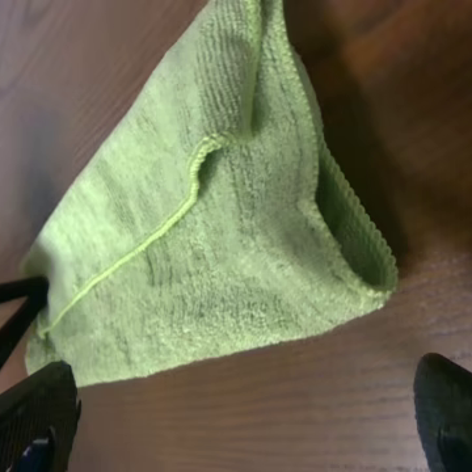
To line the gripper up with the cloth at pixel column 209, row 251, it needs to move 11 millimeters left.
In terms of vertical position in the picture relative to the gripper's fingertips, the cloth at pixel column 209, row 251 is further up.
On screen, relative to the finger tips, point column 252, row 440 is lower.
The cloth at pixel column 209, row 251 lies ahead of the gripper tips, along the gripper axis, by 82 millimeters.
